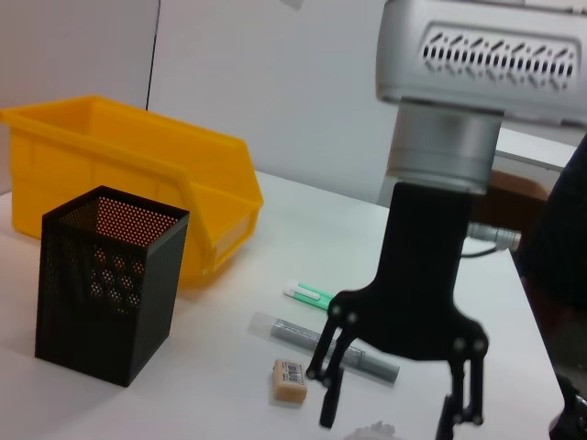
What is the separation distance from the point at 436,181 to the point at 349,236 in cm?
45.9

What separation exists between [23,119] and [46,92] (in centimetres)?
20.1

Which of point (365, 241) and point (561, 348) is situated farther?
point (561, 348)

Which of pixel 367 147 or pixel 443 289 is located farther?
pixel 367 147

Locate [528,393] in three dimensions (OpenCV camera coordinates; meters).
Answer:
(0.207, 0.147, 0.484)

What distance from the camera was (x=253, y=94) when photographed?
35.29 inches

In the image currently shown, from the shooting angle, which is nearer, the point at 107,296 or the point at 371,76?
the point at 107,296

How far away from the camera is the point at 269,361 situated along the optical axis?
1.454 ft

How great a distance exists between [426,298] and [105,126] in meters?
0.447

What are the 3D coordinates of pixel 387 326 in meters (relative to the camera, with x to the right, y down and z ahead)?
(0.052, 0.054, 0.289)

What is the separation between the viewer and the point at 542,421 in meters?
0.452

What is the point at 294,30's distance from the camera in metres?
0.846

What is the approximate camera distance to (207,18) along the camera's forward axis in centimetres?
87.6

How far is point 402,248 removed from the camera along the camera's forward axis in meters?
0.277

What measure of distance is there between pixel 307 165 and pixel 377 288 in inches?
25.05

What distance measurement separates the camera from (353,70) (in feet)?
2.765

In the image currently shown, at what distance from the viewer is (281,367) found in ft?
1.368
